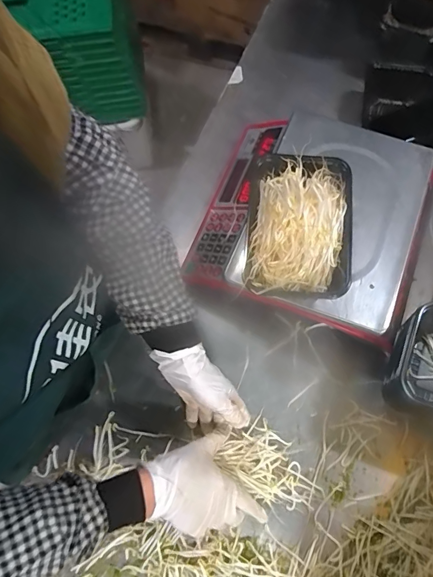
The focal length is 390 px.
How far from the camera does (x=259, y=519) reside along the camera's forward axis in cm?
49.3

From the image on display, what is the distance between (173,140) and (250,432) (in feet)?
5.38

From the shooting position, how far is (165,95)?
1.92m

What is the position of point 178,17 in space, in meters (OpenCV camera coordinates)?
(-0.147, -1.226, 1.874)

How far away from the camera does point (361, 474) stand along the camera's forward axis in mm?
505

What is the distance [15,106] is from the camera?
26.4 centimetres

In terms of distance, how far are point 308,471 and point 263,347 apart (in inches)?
7.17

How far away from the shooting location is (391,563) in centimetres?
46.4

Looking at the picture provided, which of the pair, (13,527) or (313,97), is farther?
(313,97)

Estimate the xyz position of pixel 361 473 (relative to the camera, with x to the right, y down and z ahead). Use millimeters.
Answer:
(200, 253, 506)

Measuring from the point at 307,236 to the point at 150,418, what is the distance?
0.34 m

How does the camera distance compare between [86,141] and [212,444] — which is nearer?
[86,141]

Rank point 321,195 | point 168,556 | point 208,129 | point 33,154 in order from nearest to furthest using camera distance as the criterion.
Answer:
point 33,154 → point 321,195 → point 168,556 → point 208,129

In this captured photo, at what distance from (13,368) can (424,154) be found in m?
0.56

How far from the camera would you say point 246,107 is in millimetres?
782

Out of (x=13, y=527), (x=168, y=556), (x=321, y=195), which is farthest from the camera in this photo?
(x=168, y=556)

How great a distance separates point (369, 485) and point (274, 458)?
0.433 ft

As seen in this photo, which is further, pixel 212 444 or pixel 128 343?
pixel 128 343

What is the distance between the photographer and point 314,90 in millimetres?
758

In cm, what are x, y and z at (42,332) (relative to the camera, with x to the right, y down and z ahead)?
(-12.3, 3.3, 31.6)

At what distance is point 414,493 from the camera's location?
478 millimetres

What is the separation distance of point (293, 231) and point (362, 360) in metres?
0.25

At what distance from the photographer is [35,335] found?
1.016ft
